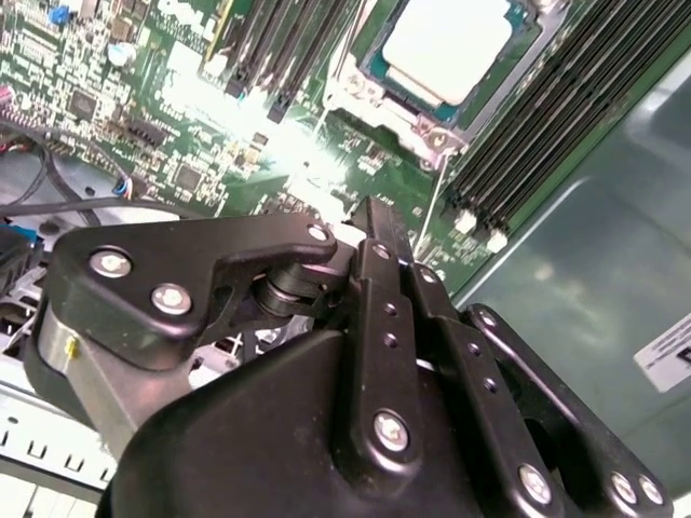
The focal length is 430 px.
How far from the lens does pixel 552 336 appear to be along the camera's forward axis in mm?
177

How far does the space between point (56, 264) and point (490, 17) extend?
17.9 cm

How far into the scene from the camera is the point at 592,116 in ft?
0.644

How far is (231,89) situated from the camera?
0.599ft

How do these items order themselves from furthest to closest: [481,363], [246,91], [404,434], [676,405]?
[246,91], [676,405], [481,363], [404,434]

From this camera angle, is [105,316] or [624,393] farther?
[624,393]

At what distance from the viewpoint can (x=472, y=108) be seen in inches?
7.81

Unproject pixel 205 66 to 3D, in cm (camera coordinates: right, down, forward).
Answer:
(-5.7, -7.9, 17.5)

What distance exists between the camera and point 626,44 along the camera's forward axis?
18.1cm

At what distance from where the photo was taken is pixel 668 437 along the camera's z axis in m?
0.120

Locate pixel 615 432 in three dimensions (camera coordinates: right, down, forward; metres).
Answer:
(0.086, 0.056, 0.134)

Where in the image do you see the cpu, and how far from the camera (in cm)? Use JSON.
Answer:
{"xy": [448, 45], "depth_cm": 17.9}

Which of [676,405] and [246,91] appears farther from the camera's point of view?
[246,91]

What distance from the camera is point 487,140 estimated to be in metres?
0.205

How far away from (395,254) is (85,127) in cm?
17.7

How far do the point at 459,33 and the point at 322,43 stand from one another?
0.058 m

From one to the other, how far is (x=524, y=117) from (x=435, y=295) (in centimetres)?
12.4

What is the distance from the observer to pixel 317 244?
109 millimetres
